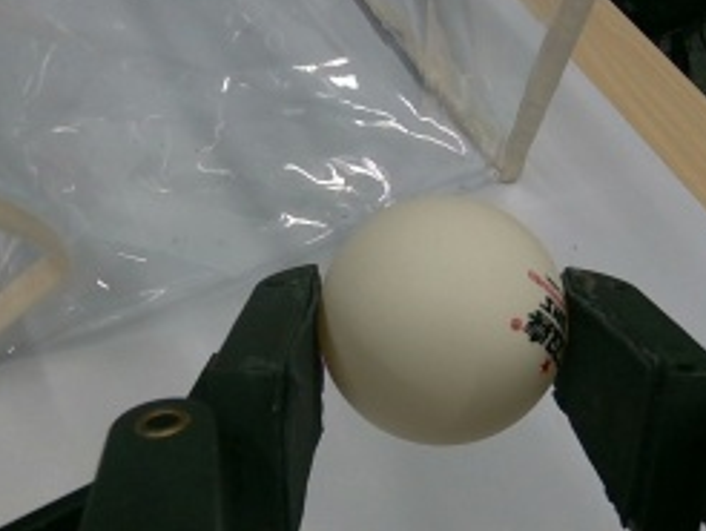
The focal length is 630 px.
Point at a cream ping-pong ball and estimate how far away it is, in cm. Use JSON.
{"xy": [443, 320], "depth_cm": 7.9}
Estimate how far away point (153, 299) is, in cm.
23.3
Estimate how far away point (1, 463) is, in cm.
19.5
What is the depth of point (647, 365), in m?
0.070
